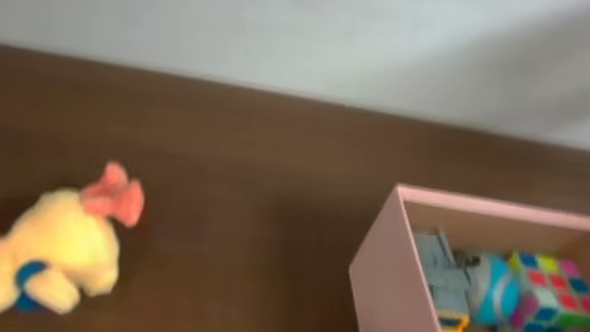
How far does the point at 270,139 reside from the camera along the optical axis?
0.584 meters

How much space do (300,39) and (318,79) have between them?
0.197 ft

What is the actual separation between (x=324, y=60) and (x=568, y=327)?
1.261ft

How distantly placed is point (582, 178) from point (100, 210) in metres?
0.605

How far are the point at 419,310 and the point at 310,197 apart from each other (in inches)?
8.33

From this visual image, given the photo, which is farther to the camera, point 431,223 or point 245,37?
point 245,37

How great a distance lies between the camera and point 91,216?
352 millimetres

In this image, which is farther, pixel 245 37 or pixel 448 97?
pixel 448 97

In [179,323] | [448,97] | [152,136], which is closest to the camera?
[179,323]

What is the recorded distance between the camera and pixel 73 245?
13.27 inches

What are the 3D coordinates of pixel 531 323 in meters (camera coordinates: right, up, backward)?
(0.184, -0.124, -0.423)

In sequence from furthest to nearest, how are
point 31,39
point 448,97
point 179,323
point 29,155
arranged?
point 448,97
point 31,39
point 29,155
point 179,323

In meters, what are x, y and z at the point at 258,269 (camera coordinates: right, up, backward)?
(-0.032, -0.088, -0.437)

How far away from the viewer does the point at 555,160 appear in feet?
2.341

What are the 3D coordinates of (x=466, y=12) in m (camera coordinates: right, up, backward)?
(0.194, 0.176, -0.628)

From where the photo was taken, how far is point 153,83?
61.2cm

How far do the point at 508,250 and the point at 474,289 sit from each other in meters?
0.071

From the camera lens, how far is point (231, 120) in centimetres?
59.6

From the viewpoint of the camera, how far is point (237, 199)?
49.6 cm

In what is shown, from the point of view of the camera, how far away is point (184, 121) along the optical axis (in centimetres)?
56.9

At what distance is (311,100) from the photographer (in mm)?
673

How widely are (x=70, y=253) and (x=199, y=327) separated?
0.357 feet

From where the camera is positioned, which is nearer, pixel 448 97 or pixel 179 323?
pixel 179 323
